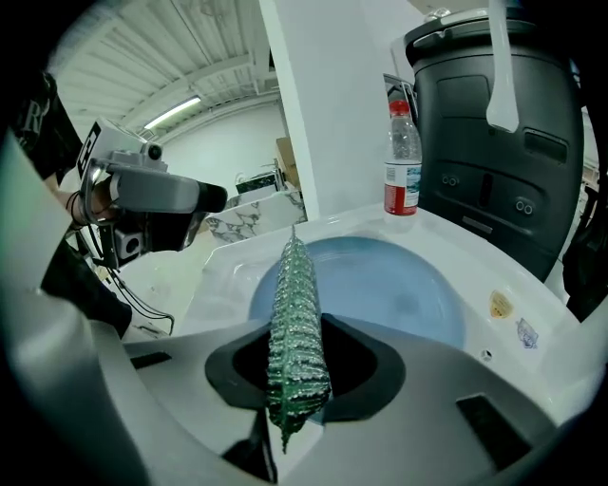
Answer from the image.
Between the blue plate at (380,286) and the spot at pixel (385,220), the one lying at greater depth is the spot at pixel (385,220).
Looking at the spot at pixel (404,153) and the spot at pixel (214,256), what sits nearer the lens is the spot at pixel (404,153).
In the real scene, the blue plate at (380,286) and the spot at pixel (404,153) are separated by 0.21 m, point to point.
